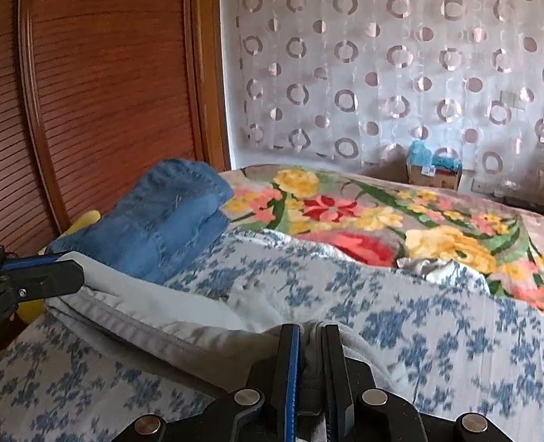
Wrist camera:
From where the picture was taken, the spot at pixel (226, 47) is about 2.07 m away.
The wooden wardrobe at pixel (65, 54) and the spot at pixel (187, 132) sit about 0.60 m from each other.
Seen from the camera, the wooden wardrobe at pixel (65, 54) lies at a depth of 0.66 m.
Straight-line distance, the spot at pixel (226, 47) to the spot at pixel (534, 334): 2.33 m.
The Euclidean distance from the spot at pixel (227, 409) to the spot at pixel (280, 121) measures 2.21 m.
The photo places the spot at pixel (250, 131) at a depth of 2.29 m.
